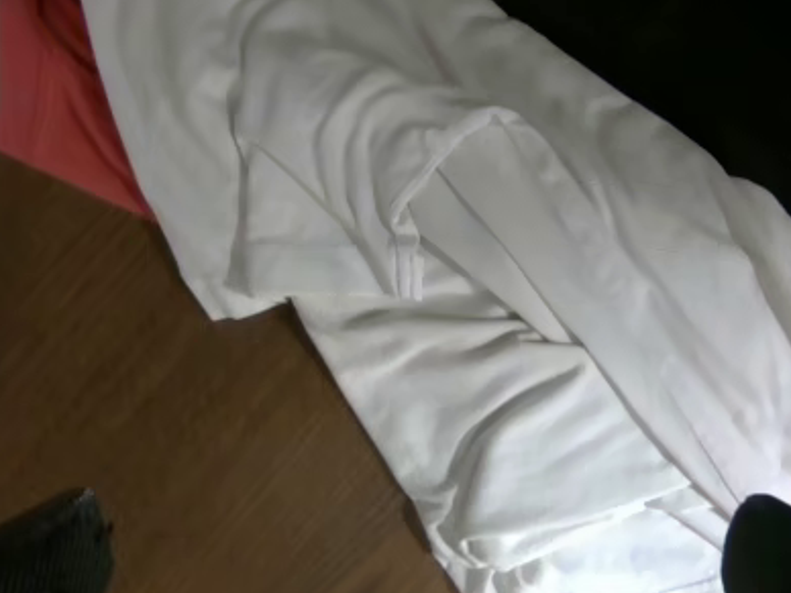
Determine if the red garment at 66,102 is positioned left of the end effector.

Yep

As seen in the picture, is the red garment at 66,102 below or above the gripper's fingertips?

Above

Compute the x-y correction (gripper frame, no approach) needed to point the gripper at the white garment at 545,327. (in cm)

Right 5.3 cm and down 6.1 cm

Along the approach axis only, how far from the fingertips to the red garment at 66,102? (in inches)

~8.6 in

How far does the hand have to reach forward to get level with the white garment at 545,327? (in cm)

~17.3 cm

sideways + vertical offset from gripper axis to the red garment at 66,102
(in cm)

Left 15.4 cm and up 2.4 cm

